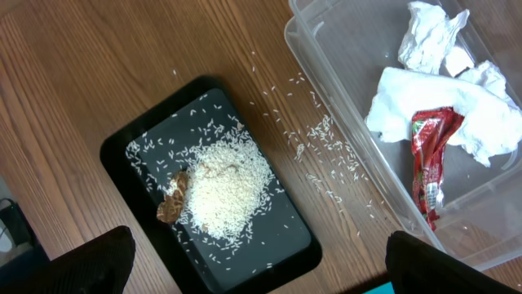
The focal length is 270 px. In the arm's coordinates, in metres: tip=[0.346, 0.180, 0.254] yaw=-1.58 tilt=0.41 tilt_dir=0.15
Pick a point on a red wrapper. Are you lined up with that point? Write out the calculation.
Red wrapper: at (435, 123)
Where the gripper would land: (274, 162)
Gap right in the picture ~ 0.183 m
Gap up in the picture ~ 0.052 m
Picture right, in the arm's axes = (cos(yaw), sin(yaw)) = (cos(-1.58), sin(-1.58)) = (-0.009, -1.000)
Picture up, in the arm's axes = (-sin(yaw), cos(yaw)) = (1.000, -0.009)
Move = gap right * picture right + gap up * picture up = 0.183 * (-0.009, -1.000) + 0.052 * (1.000, -0.009) = (0.050, -0.183) m
Target = tip + move = (0.346, 0.180) + (0.050, -0.183) = (0.396, -0.003) m
Length of the move = sqrt(0.050**2 + (-0.183)**2) = 0.190 m
Lined up (within 0.02 m)? 0.190 >= 0.02, so no
